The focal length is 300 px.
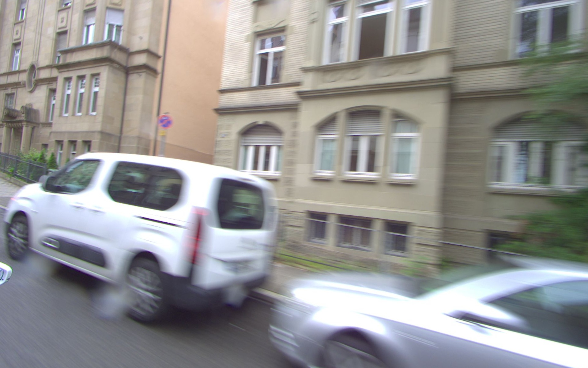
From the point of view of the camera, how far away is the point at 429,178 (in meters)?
7.75

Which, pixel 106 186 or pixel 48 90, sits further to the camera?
pixel 48 90

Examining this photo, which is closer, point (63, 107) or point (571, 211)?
point (571, 211)

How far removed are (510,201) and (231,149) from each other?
30.8ft

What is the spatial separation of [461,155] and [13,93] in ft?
85.4

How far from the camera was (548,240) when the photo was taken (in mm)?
7461

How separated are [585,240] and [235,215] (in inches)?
298

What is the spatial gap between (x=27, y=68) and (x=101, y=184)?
2231cm

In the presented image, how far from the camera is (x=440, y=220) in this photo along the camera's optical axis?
756 cm

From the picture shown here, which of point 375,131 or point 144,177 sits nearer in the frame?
point 144,177

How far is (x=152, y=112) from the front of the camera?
15090 millimetres

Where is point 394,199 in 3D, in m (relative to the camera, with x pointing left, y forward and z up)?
(-2.67, 8.13, -0.19)

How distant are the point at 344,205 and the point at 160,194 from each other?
616 centimetres

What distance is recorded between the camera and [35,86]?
60.7 feet

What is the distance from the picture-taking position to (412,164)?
8380mm

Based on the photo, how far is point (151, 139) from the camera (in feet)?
49.6

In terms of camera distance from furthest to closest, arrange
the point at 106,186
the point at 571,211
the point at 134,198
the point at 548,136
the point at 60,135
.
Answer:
the point at 60,135 > the point at 548,136 > the point at 571,211 > the point at 106,186 > the point at 134,198

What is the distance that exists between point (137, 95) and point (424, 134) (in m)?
13.3

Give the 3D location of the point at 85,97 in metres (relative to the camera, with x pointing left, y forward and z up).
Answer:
(10.25, 14.76, 4.47)

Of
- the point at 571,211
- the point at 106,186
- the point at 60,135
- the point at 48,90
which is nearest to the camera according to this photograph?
the point at 106,186

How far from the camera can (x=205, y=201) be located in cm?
321

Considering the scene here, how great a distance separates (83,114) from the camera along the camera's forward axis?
1472 centimetres

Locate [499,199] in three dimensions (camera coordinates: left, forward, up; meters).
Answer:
(-5.48, 8.11, -0.18)
